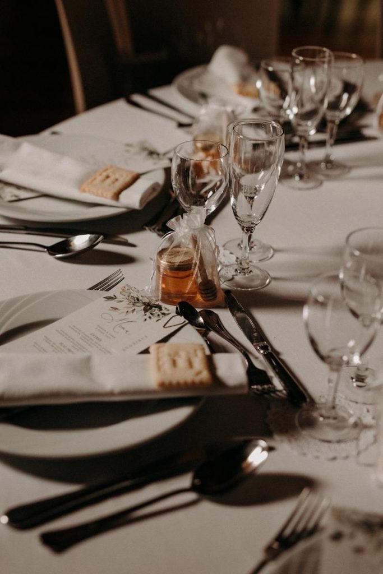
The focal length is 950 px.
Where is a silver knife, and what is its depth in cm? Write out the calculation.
Location: (266, 350)
Edge pixels: (224, 291), (304, 402)
Size in the image = √((304 - 224)² + (402 - 291)²) = 137 px
Real size ≈ 13.2 cm
Distance = focal length · real size / size in the image = 950 · 13.2 / 137 = 91.5 cm
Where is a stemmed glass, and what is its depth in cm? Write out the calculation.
Location: (252, 190)
Edge pixels: (243, 289), (259, 119)
Size in the image = √((259 - 243)² + (289 - 119)²) = 171 px
Real size ≈ 18.7 cm
Distance = focal length · real size / size in the image = 950 · 18.7 / 171 = 103.9 cm
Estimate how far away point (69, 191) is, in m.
1.161
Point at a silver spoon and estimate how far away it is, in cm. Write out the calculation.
Location: (200, 484)
Edge pixels: (47, 545), (267, 450)
Size in the image = √((267 - 47)² + (545 - 450)²) = 240 px
Real size ≈ 19.8 cm
Distance = focal length · real size / size in the image = 950 · 19.8 / 240 = 78.4 cm
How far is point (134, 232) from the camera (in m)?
1.135
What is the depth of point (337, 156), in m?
1.362
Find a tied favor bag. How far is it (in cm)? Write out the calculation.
Location: (188, 263)
Edge pixels: (188, 301), (193, 208)
Size in the image = √((193 - 188)² + (301 - 208)²) = 93 px
Real size ≈ 9.7 cm
Distance = focal length · real size / size in the image = 950 · 9.7 / 93 = 99.1 cm
